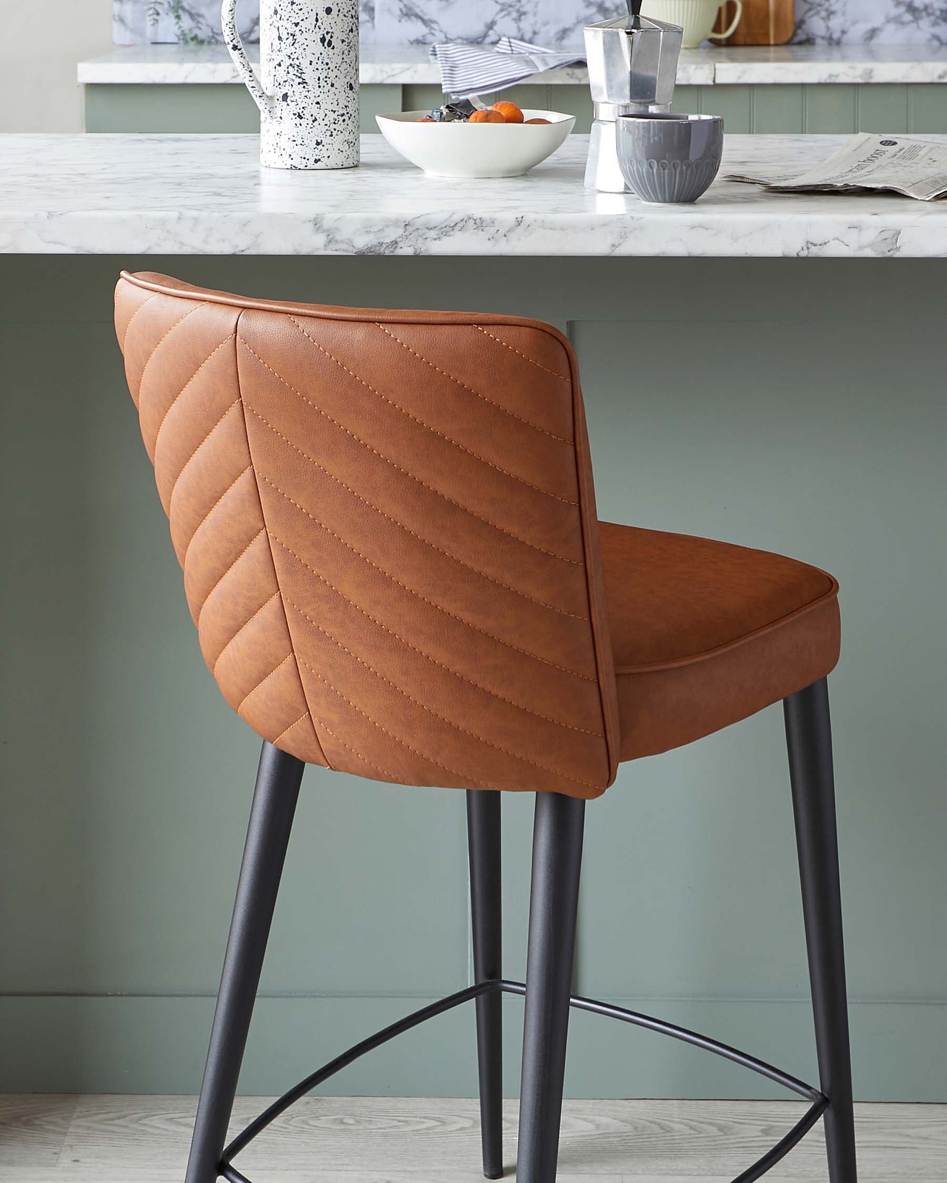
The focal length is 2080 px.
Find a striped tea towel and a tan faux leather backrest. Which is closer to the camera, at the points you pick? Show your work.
Striped tea towel: at (494, 64), depth ≈ 334.6 cm
Tan faux leather backrest: at (381, 532), depth ≈ 169.7 cm
Depths: 169.7 < 334.6
Answer: tan faux leather backrest
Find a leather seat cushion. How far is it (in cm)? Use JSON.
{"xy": [709, 633], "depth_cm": 187.0}
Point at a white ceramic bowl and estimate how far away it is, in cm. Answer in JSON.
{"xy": [475, 142], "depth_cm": 219.2}
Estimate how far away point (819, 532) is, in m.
2.38
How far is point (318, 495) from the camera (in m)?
1.70
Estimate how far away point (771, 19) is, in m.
4.29
